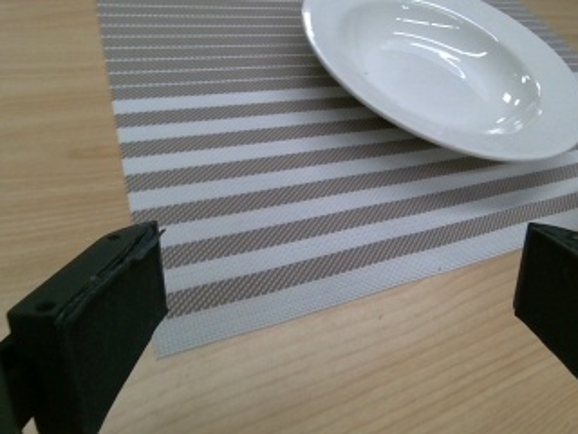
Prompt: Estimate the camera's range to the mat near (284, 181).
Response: Roughly 0.217 metres.

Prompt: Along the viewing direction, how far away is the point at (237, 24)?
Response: Roughly 0.297 metres.

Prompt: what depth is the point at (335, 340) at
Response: Roughly 0.172 metres.

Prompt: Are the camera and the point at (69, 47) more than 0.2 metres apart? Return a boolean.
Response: True

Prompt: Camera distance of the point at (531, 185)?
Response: Roughly 0.258 metres.

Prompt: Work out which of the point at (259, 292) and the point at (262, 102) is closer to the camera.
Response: The point at (259, 292).

